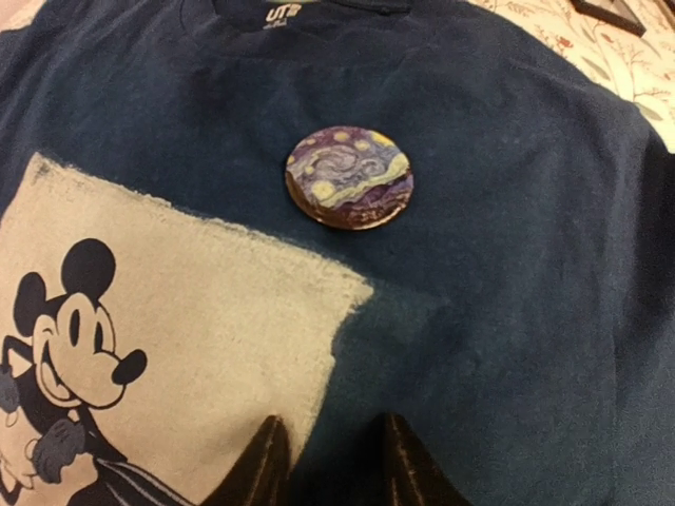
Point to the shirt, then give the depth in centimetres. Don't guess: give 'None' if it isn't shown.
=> [506, 317], 10.3 centimetres
